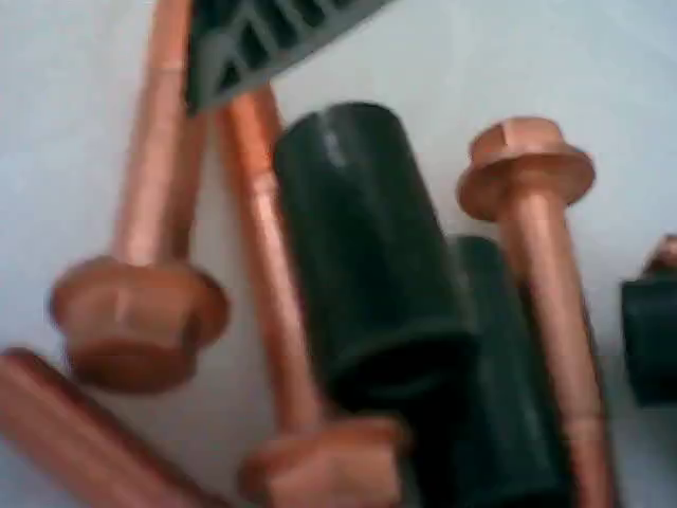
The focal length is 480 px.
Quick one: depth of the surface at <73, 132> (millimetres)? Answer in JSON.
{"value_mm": 154}
